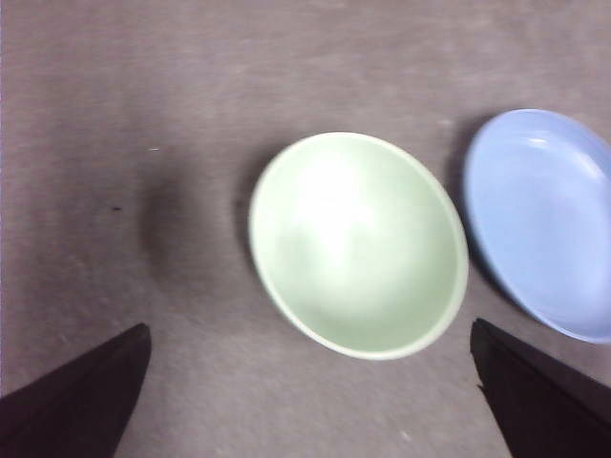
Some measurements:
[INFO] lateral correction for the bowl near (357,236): right
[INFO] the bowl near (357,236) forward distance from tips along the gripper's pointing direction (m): 0.184
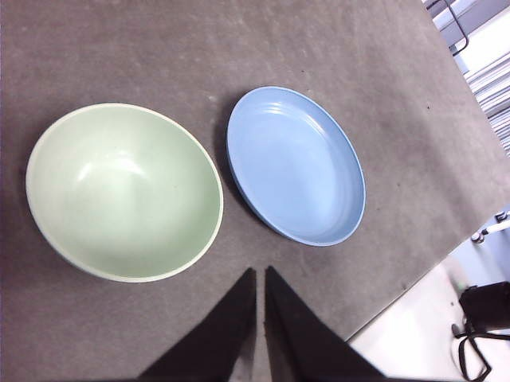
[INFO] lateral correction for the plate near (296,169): right
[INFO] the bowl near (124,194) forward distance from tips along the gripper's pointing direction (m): 0.181
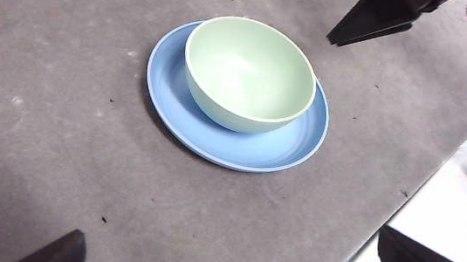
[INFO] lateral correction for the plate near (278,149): right
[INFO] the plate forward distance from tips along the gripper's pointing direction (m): 0.277
